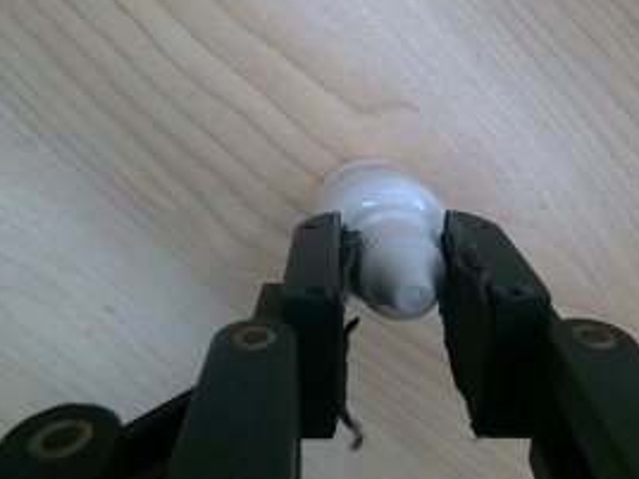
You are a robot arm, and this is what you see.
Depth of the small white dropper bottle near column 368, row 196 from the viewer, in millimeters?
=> Around 122 mm
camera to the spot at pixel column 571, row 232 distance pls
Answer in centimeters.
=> Around 16.4 cm
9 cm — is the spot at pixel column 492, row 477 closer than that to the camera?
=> No
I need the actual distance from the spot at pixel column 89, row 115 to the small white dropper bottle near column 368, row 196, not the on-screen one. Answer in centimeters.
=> Around 8.9 cm
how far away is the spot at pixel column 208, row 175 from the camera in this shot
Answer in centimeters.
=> Around 15.9 cm
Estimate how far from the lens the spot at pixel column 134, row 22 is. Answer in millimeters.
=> Around 149 mm
